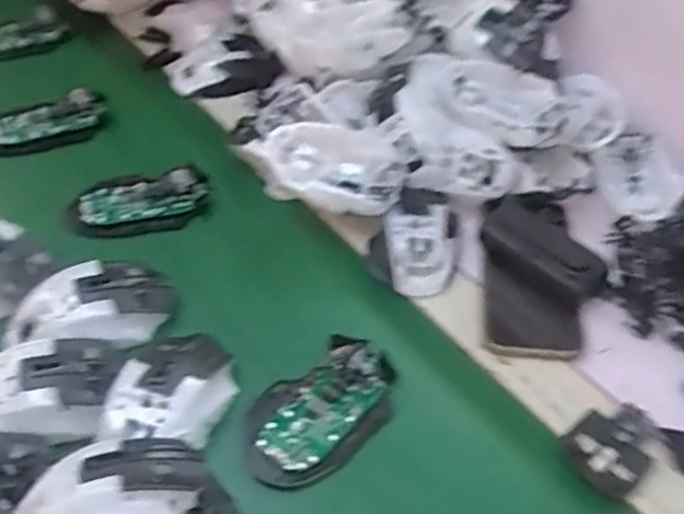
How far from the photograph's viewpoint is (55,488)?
38.7 cm

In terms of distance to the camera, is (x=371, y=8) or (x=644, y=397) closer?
(x=644, y=397)

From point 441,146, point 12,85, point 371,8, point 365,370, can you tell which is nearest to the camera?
point 365,370

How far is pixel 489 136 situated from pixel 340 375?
0.862 ft

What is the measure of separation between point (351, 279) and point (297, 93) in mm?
168

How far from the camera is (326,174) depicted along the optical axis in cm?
58.3

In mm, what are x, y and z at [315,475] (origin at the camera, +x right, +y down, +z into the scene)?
(-17, 140, 434)

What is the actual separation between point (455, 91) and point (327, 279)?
20.5cm

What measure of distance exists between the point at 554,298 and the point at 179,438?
0.968 feet

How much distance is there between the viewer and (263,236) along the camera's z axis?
60.4 cm

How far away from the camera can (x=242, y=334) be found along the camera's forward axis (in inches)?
21.41

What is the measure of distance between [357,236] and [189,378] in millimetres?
195

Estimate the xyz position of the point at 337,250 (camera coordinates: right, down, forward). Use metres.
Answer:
(-0.003, -0.005, 0.580)

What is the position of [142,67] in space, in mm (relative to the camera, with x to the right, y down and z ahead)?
(-225, -215, 797)

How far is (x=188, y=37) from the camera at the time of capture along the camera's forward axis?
2.586ft

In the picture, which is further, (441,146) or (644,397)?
(441,146)

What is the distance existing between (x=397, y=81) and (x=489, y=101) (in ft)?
0.285

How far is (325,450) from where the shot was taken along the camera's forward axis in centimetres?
44.3

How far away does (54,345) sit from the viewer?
48.0 centimetres

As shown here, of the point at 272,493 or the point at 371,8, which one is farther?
the point at 371,8

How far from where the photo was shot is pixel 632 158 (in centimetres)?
61.8

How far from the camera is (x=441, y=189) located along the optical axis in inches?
23.16

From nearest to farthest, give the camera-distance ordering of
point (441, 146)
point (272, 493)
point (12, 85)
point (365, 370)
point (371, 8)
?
point (272, 493)
point (365, 370)
point (441, 146)
point (371, 8)
point (12, 85)
